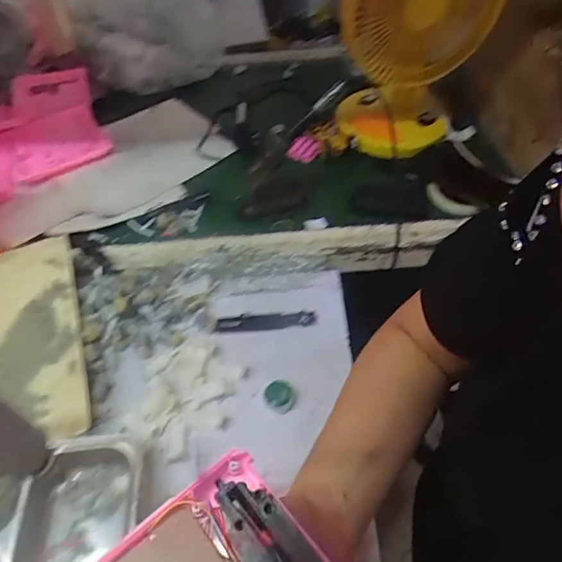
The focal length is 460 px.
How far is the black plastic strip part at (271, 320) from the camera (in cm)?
56.7
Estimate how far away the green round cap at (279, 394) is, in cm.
50.4
